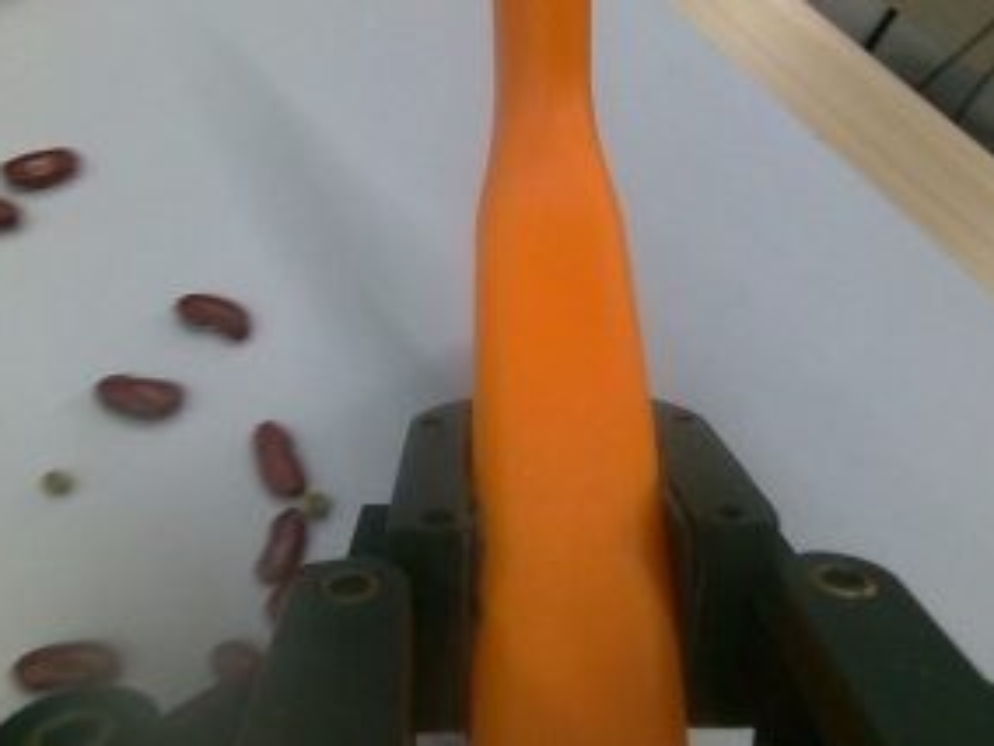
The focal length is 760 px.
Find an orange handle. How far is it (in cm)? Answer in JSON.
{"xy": [575, 681], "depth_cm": 7.5}
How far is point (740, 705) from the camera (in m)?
0.08
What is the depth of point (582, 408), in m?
0.09
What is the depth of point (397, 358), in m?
0.17
